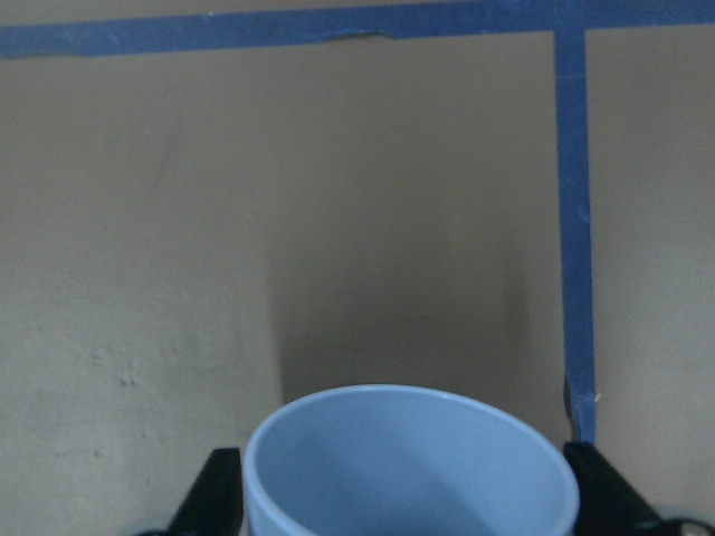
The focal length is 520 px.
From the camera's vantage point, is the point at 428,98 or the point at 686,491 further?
the point at 686,491

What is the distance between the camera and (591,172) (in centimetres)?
16.4

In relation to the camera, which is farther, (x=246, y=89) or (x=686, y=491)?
(x=686, y=491)

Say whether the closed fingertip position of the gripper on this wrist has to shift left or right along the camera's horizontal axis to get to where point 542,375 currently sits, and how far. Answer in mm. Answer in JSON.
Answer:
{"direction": "right", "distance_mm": 48}

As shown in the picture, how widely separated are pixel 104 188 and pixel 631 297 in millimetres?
170

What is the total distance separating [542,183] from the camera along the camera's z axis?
16.4 cm

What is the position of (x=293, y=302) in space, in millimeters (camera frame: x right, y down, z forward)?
(-21, 10, 163)

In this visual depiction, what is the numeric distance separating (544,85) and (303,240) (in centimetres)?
8.9

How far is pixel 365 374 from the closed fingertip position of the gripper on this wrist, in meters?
0.027

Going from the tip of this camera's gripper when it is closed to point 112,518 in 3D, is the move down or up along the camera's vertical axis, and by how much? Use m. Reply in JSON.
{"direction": "down", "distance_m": 0.023}

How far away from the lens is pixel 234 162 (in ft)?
0.515

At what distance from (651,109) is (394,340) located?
0.109 meters

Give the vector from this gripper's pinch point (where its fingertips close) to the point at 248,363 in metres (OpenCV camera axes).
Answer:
(-0.047, -0.028, 0.004)

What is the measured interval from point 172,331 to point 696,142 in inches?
6.96

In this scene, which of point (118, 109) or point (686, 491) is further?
point (686, 491)

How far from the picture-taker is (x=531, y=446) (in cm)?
15.0

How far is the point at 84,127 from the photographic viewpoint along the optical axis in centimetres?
15.3

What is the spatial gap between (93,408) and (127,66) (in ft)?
0.345

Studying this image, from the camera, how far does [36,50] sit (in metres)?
0.150

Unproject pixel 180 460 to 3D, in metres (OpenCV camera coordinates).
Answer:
(-0.057, 0.061, 0.166)

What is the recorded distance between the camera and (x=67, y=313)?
0.159 m

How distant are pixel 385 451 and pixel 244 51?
12.5cm

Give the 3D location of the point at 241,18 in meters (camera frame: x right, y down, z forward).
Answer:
(-0.034, -0.074, 0.152)

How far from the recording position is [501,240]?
165 millimetres

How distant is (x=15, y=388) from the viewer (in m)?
0.160
